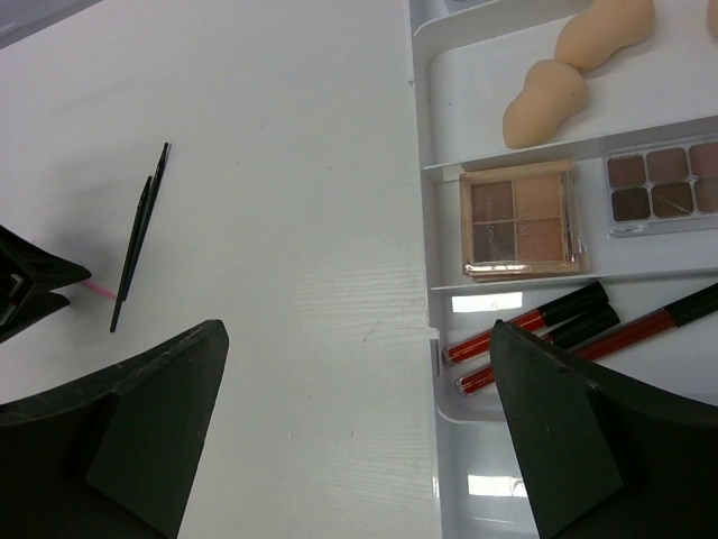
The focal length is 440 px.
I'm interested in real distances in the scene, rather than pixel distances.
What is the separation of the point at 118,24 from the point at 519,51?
17.85 inches

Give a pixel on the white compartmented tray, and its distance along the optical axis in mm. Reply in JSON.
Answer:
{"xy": [417, 69], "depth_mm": 306}

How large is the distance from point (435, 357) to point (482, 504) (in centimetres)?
10.0

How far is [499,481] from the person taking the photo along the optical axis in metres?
0.275

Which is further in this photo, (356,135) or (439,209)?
(356,135)

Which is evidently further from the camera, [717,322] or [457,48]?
[457,48]

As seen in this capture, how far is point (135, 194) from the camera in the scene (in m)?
0.451

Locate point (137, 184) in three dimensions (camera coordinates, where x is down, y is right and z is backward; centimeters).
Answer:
(-8.5, -22.4, -45.2)

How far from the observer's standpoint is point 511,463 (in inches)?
10.79

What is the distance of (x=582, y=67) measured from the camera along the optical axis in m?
0.272

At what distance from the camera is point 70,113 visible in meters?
0.518

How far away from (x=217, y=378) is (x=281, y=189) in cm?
25.6

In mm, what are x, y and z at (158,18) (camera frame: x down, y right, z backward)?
(-270, -213, -474)

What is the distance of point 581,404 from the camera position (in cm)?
8.6

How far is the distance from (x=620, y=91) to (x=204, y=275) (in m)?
0.348

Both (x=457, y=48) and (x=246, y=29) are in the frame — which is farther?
(x=246, y=29)

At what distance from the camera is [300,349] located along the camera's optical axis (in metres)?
0.348

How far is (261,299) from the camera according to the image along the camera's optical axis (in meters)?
0.370
